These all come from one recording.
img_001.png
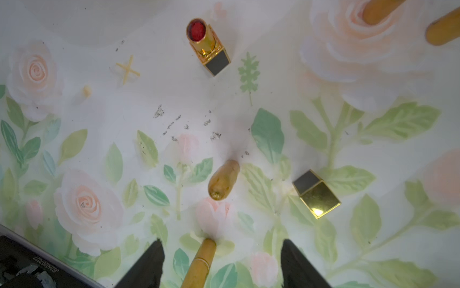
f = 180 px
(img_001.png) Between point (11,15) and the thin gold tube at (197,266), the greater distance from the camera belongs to point (11,15).
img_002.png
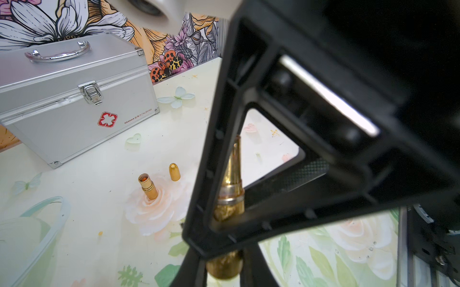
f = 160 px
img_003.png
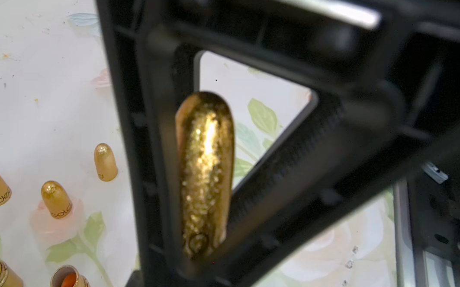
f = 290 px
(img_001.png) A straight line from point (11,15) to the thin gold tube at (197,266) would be 37.4cm long.
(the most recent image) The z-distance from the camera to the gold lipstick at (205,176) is 7.0cm.
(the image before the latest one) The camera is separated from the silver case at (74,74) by 28.7cm.
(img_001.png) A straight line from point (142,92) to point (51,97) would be 13.5cm long.
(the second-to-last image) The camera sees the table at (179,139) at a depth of 41.1cm.
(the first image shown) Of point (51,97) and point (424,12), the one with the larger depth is point (51,97).
